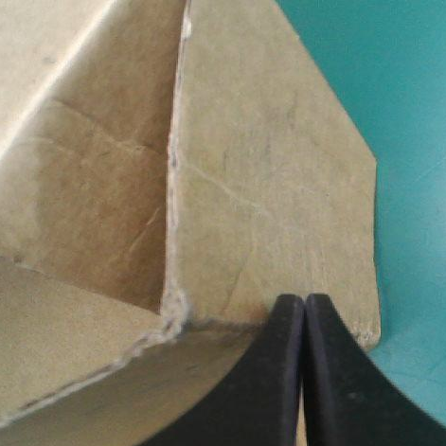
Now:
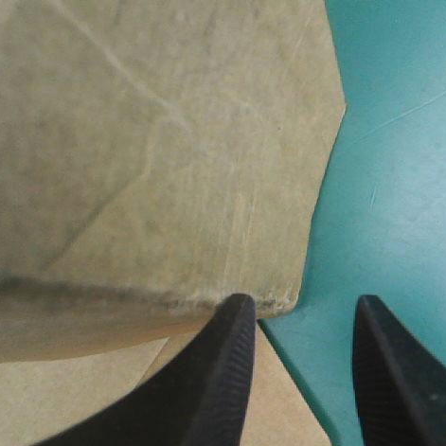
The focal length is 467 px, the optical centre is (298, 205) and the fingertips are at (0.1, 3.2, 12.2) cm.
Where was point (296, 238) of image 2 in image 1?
[364, 277]
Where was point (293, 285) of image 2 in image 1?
[372, 319]
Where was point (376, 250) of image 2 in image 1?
[441, 286]
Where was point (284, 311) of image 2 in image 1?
[371, 342]
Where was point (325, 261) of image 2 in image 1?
[398, 301]
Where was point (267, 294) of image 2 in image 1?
[352, 328]
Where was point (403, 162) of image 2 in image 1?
out of view
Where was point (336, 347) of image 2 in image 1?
[426, 382]
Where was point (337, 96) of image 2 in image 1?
[366, 154]
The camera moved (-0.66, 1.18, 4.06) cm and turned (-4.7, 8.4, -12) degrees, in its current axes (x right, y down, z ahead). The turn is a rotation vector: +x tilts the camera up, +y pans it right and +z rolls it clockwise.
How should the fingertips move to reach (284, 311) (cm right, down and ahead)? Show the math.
In image 1: (371, 342)
Lens distortion: small
With the camera's turn undone = (371, 342) rotated by (4.7, -8.4, 12) degrees = (276, 305)
Shift in x = 276 − 284 = -8 px, too small to triangulate
Depth by eye ≈ 20.8 cm
Right of the camera = (x − centre x) × depth / focal length = (284 − 298) × 20.8 / 467 = -0.6 cm
Down from the camera = (y − centre y) × depth / focal length = (311 − 205) × 20.8 / 467 = 4.7 cm
Offset = (right, down, depth) − fingertips = (-0.6, 4.7, 20.8) − (0.1, 3.2, 12.2) = (-0.7, 1.5, 8.6) cm
If I closed now, would that point be between the fingertips? no
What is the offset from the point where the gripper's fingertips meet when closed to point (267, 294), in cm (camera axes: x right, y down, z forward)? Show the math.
In image 1: (352, 328)
Lens distortion: small
With the camera's turn undone = (352, 328) rotated by (4.7, -8.4, 12) degrees = (261, 289)
Shift in x = 261 − 267 = -6 px, too small to triangulate
Depth by eye ≈ 18.0 cm
Right of the camera = (x − centre x) × depth / focal length = (267 − 298) × 18.0 / 467 = -1.2 cm
Down from the camera = (y − centre y) × depth / focal length = (294 − 205) × 18.0 / 467 = 3.4 cm
Offset = (right, down, depth) − fingertips = (-1.2, 3.4, 18.0) − (0.1, 3.2, 12.2) = (-1.3, 0.2, 5.8) cm
If I closed now, would that point be between the fingertips? no
